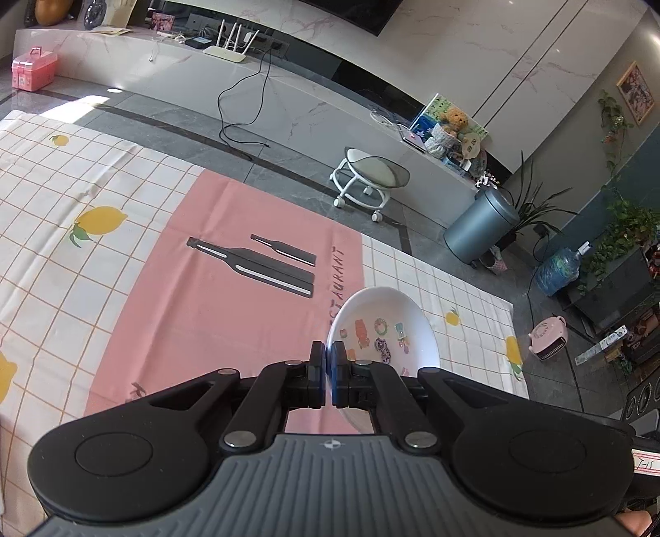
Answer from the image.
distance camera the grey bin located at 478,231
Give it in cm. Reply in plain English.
Measured from the camera, the grey bin located at 478,231 is 143.6 centimeters away.

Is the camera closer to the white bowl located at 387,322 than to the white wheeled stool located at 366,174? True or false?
true

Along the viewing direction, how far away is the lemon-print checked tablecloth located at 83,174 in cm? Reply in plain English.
The distance between the camera and the lemon-print checked tablecloth located at 83,174 comes out to 31.6 centimeters.

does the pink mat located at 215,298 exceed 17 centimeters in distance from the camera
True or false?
true

